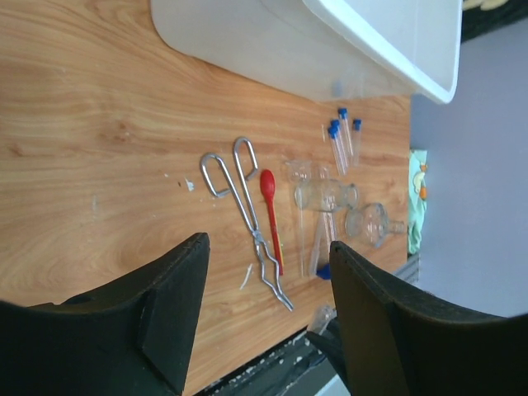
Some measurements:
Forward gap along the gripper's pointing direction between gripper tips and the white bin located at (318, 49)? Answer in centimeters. 18.7 cm
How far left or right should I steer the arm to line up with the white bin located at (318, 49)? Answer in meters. Right by 0.037 m
